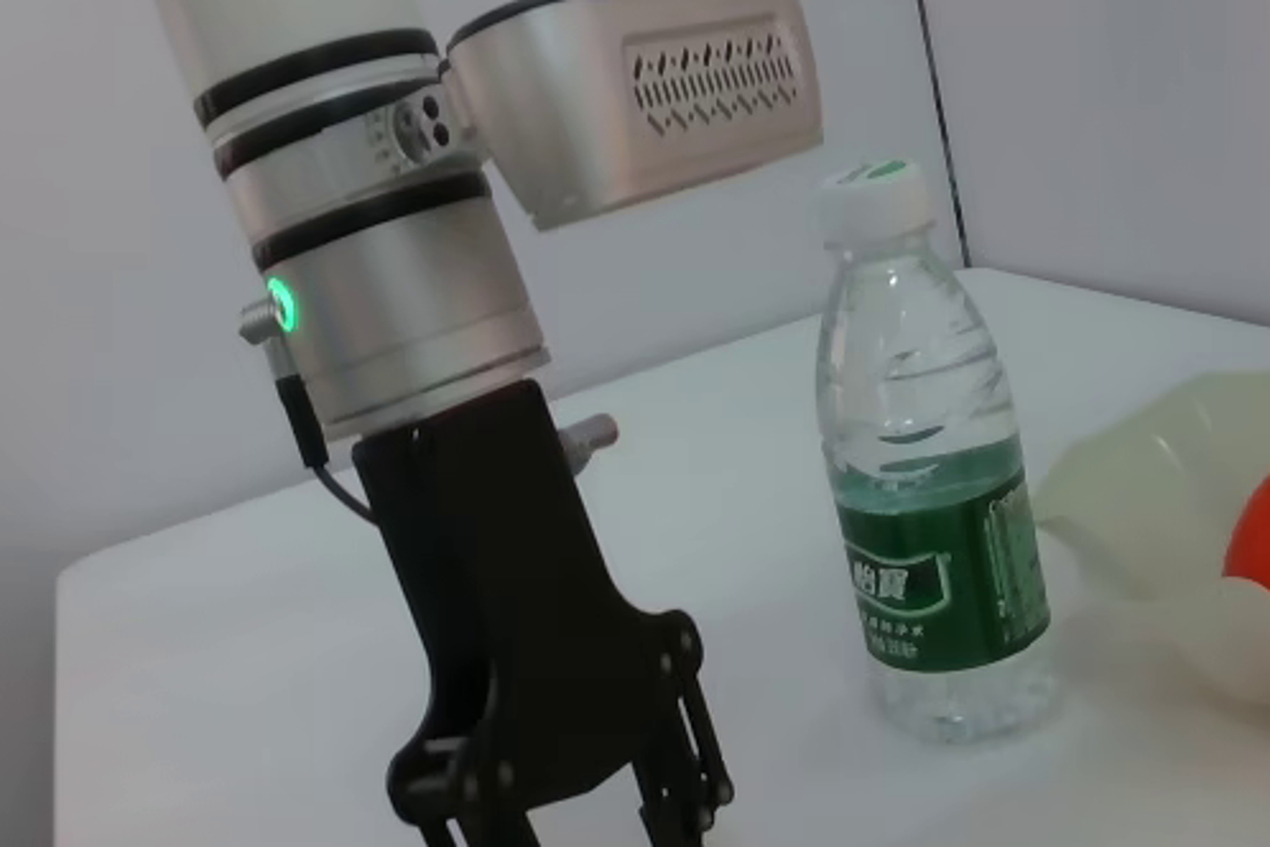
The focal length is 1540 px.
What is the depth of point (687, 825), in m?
0.40
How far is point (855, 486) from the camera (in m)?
0.46
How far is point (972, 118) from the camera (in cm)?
101.4
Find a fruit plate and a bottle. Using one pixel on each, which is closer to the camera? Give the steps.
Fruit plate: at (1143, 496), depth ≈ 53.3 cm
Bottle: at (916, 417), depth ≈ 44.5 cm
Comparison: 44.5 < 53.3
Closer: bottle
